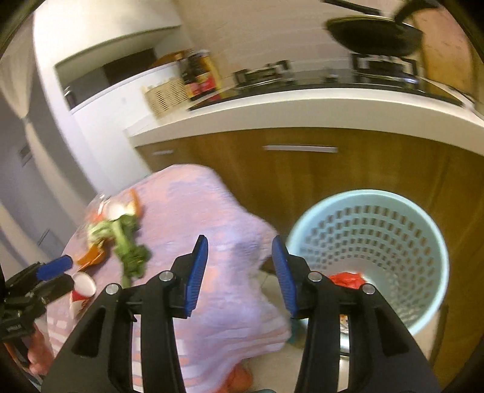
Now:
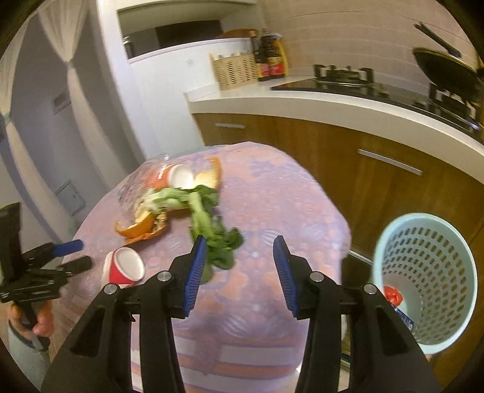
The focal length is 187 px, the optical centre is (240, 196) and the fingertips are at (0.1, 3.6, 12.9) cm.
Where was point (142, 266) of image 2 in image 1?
[94, 285]
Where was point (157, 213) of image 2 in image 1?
[97, 243]
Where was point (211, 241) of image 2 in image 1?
[127, 257]
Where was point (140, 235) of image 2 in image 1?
[88, 261]
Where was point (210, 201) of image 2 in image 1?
[127, 226]
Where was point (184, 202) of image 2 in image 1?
[111, 230]
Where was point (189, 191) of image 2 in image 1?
[113, 221]
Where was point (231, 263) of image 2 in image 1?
[143, 272]
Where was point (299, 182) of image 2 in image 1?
[200, 194]
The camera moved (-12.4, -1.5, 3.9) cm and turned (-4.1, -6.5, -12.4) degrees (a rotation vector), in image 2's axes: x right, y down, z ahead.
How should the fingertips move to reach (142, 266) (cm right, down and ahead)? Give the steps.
Match in image 1: (94, 285)
Lens distortion: too large to triangulate
Depth by eye ≈ 23.3 cm
Right of the camera ≈ -14.3 cm
Down from the camera ≈ 10.3 cm
Offset = (right, down, depth) - fingertips = (-14.3, 10.3, 23.3) - (0.1, 3.6, 12.9) = (-14.4, 6.7, 10.4) cm
Is that point where the fingertips would close? no
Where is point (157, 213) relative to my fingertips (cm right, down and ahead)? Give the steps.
Match in image 1: (97, 243)
Lens distortion: too large to triangulate
Depth by eye ≈ 26.7 cm
Right of the camera ≈ -12.8 cm
Down from the camera ≈ 2.7 cm
Offset = (right, down, depth) - fingertips = (-12.8, 2.7, 26.7) - (0.1, 3.6, 12.9) = (-12.9, -0.9, 13.8) cm
Is that point where the fingertips would close? no
